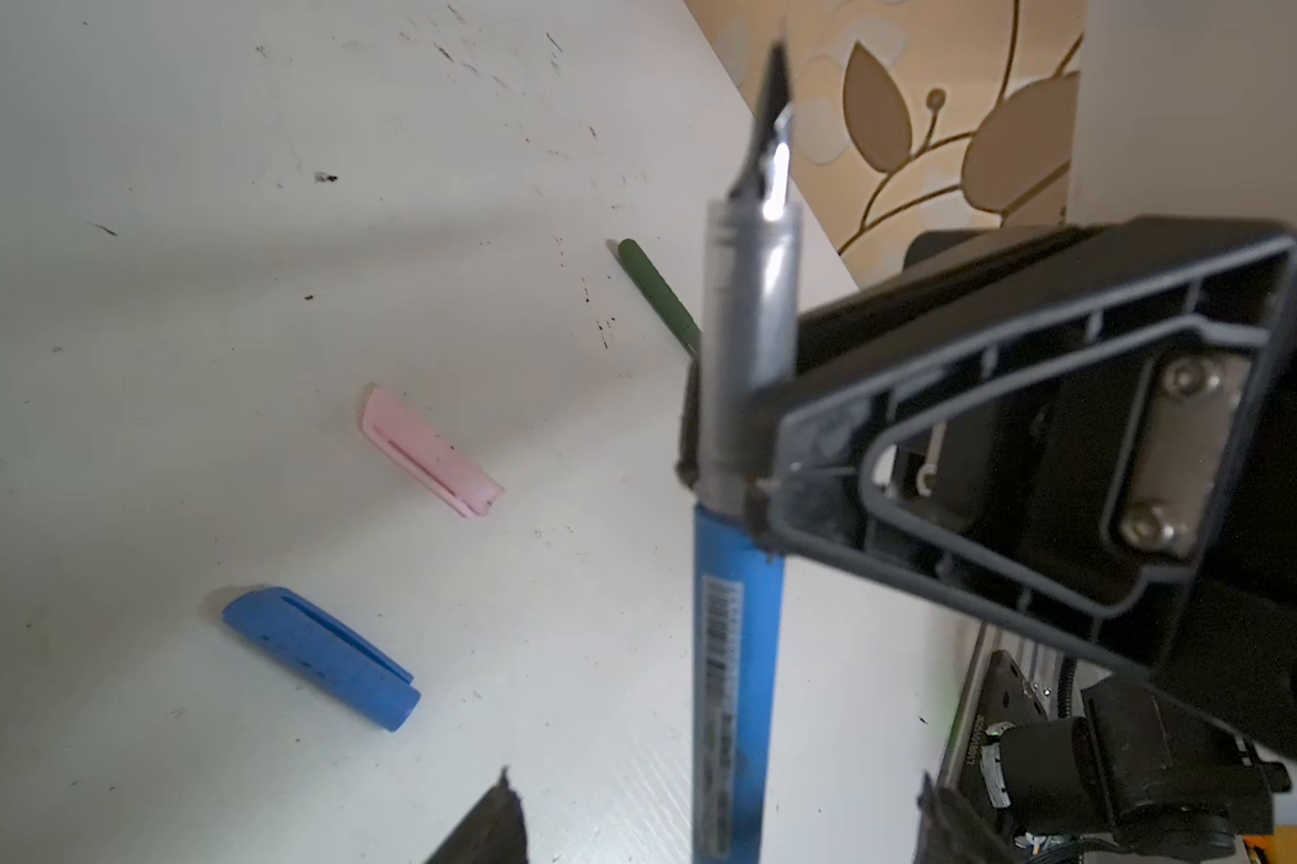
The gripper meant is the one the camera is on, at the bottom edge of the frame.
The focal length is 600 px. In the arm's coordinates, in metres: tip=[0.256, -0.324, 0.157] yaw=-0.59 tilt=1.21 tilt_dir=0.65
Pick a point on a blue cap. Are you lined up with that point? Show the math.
Blue cap: at (319, 657)
Going straight down, the gripper lands at: (721, 827)
Gap right in the image: about -0.045 m
Gap up in the image: about 0.051 m
Image right, in the arm's axes = (cos(yaw), sin(yaw)) = (cos(-0.59), sin(-0.59)) = (0.831, -0.556)
Image up, in the arm's axes = (-sin(yaw), cos(yaw)) = (0.556, 0.831)
Move = gap right * image right + gap up * image up = -0.045 * (0.831, -0.556) + 0.051 * (0.556, 0.831) = (-0.009, 0.067) m
New position = tip + move = (0.256, -0.324) + (-0.009, 0.067) = (0.247, -0.257) m
Distance to move = sqrt((-0.009)^2 + 0.067^2) = 0.068 m
Lined up (within 0.02 m)? 0.068 >= 0.02, so no
